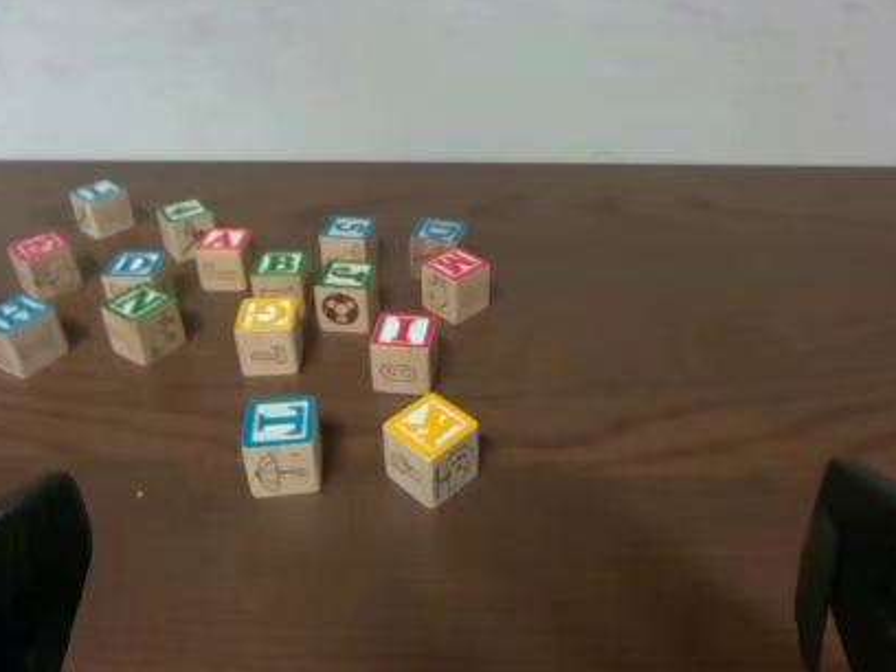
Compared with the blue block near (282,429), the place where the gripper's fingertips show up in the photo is lower.
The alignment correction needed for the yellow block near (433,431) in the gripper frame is 0.3 cm to the left and 11.4 cm down.
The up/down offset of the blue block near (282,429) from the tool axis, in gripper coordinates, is 11.4 cm down.
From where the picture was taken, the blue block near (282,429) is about 30.4 cm away.
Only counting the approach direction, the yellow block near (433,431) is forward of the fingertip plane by 17.5 cm.
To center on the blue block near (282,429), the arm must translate left.
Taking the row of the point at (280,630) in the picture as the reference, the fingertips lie above it.
